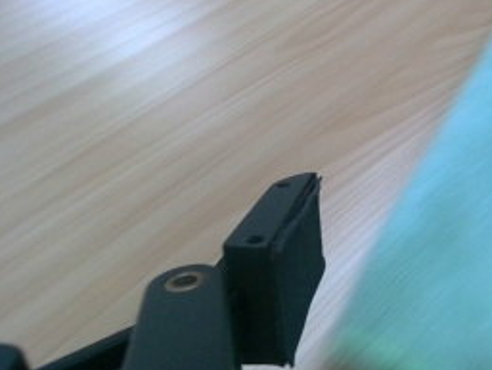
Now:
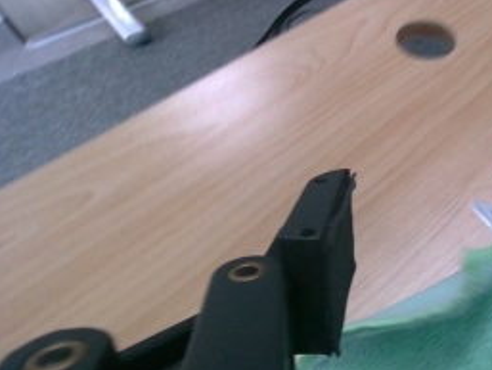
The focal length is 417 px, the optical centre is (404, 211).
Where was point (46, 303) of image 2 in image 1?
out of view
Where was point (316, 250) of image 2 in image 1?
on the gripper
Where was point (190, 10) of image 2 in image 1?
out of view
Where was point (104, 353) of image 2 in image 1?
on the gripper
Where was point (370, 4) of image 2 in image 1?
out of view
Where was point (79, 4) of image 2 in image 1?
out of view
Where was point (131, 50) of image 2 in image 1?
out of view
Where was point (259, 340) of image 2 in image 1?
on the gripper
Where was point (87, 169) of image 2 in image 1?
out of view
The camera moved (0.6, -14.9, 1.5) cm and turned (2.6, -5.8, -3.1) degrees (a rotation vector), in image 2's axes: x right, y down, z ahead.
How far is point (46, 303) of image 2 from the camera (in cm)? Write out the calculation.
In image 1: out of view, so can't triangulate
Estimated depth ≈ 21.6 cm
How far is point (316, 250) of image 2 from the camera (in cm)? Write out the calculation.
In image 1: it moves with the camera, so can't triangulate
Estimated depth ≈ 7.9 cm
